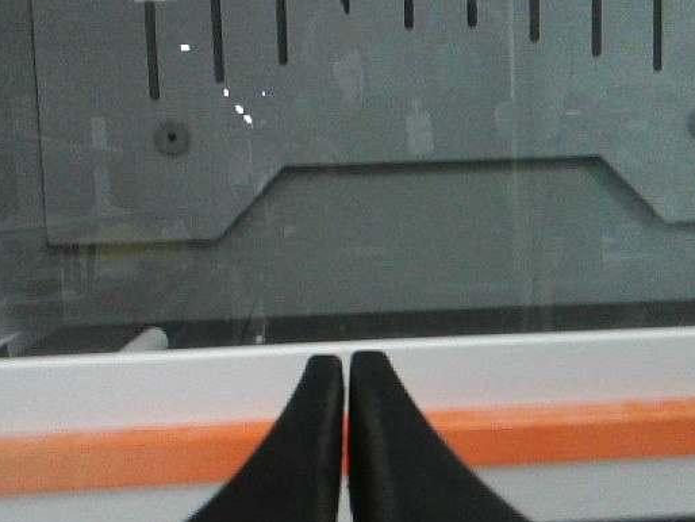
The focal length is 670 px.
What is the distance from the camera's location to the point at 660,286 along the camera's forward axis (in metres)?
1.11

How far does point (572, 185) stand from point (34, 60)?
87.3 centimetres

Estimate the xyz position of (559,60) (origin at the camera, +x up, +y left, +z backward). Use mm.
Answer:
(316, -332, -1040)

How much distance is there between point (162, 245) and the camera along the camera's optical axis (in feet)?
3.48

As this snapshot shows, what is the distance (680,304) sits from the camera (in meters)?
1.10

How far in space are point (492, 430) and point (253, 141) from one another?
793 mm

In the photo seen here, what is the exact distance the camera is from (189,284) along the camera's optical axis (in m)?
1.07

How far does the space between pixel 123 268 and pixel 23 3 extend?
0.44 m

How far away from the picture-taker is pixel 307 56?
1.03 m

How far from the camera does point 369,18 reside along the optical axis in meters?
1.02

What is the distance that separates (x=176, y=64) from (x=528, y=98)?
55.6 centimetres

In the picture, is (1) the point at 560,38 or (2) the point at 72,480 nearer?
(2) the point at 72,480

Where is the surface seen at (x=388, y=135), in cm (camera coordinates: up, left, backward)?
(20.3, -6.7, -107.0)

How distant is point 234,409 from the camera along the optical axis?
361mm

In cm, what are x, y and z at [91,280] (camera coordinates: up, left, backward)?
(-3.1, 40.4, -105.6)

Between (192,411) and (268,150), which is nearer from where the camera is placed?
(192,411)

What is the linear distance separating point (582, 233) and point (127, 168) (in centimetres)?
74.1

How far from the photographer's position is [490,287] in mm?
1098

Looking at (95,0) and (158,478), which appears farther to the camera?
(95,0)

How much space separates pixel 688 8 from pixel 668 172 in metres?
0.25

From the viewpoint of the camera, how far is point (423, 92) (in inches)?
41.11
